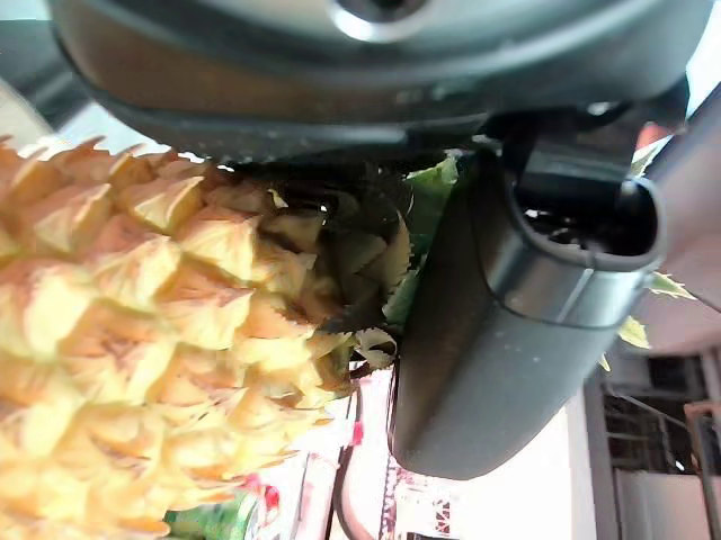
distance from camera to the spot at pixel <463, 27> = 1.5 in
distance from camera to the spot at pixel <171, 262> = 3.0 in
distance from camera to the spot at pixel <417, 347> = 3.0 in
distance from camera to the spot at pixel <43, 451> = 2.8 in
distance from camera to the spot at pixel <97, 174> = 3.3 in
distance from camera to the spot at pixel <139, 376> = 3.0 in
